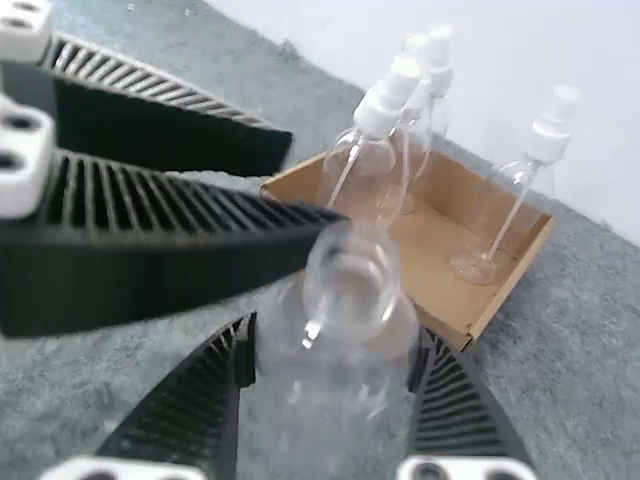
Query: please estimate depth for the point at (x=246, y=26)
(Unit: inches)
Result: 25.8 inches
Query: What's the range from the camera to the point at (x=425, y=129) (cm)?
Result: 32.4 centimeters
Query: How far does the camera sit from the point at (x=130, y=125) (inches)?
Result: 4.2 inches
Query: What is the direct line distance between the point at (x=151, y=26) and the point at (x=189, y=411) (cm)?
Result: 62.2 centimeters
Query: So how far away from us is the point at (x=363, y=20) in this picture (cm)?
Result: 53.1 centimeters
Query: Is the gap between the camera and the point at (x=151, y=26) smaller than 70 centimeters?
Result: yep
